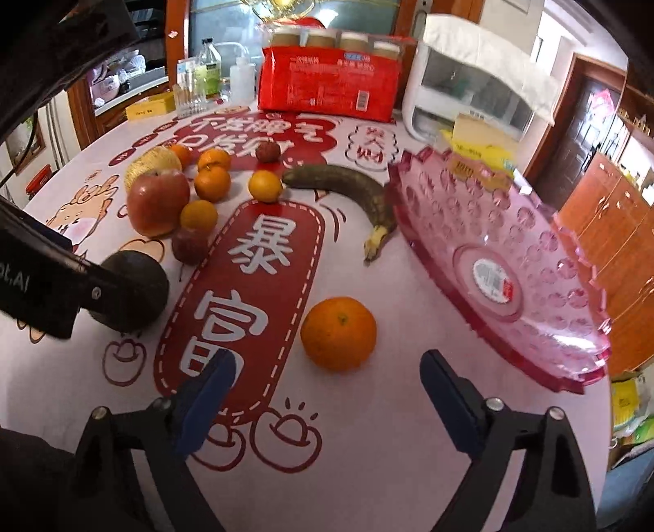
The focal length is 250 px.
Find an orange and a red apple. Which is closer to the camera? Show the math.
Orange: pixel (339, 329), depth ~ 13.6 cm
Red apple: pixel (157, 196), depth ~ 17.0 cm
Compare the depths: 13.6 < 17.0
Closer to the camera: orange
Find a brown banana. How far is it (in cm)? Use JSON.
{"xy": [359, 187], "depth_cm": 23.8}
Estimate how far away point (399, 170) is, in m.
0.185
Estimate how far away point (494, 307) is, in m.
0.196
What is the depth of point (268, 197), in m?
0.230
